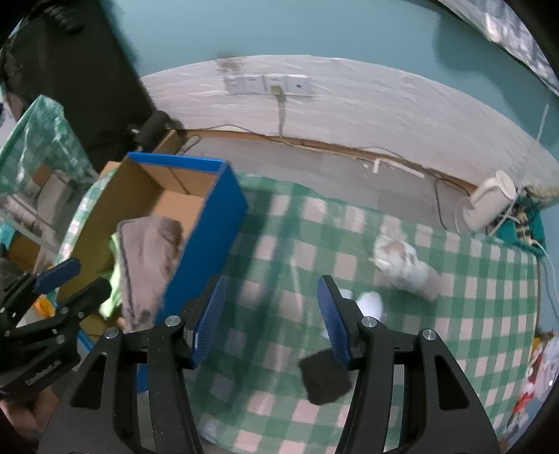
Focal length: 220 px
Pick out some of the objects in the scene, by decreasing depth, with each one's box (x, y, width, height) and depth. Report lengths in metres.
1. white power socket: [224, 75, 23, 19]; 0.711 m
2. white power socket: [244, 75, 23, 19]; 0.686 m
3. white power socket: [264, 74, 23, 20]; 0.652 m
4. white power socket: [286, 74, 26, 22]; 0.636 m
5. blue cardboard box: [58, 153, 189, 169]; 0.363 m
6. gray towel: [117, 217, 65, 115]; 0.299 m
7. white plastic bag: [372, 232, 69, 69]; 0.233 m
8. black cloth: [299, 349, 53, 56]; 0.191 m

